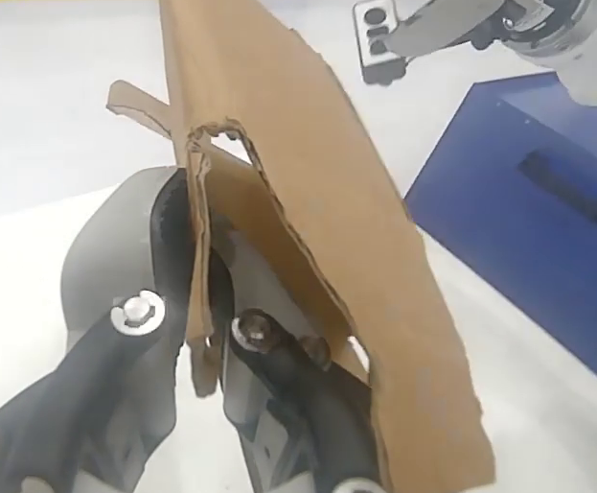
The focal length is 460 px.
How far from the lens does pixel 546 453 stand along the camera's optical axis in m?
0.50

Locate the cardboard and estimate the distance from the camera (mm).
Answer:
[294,206], 79 mm

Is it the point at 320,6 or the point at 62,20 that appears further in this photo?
the point at 320,6

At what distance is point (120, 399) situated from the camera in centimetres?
7.8

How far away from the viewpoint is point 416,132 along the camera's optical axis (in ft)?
8.20

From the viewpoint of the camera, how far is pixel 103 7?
2.62 meters

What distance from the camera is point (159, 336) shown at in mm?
85

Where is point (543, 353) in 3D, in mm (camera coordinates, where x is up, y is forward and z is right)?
(-124, 604, 283)

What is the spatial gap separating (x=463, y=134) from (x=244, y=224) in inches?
29.92

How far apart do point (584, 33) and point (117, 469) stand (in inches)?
15.49

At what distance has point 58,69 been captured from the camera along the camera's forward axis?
1.99 meters

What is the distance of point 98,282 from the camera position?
0.321 ft

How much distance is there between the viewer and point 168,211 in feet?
0.36

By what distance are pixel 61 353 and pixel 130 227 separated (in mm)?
352

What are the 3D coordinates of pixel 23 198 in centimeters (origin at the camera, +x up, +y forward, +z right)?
(15.8, 138.7, -91.4)

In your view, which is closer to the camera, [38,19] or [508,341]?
[508,341]

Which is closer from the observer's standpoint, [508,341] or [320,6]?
[508,341]
